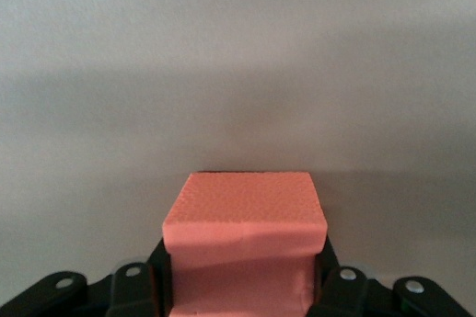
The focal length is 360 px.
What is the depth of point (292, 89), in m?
0.163
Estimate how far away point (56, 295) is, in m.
0.100
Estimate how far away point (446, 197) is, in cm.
17.8
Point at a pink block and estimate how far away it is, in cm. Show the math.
Pixel: (244, 232)
Opposite edges: (170, 253), (316, 253)
Size in pixels = 316 - 170 = 146 px
Actual size ≈ 5.1 cm
Distance = focal length * actual size / size in pixels = 360 * 5.1 / 146 = 12.6 cm
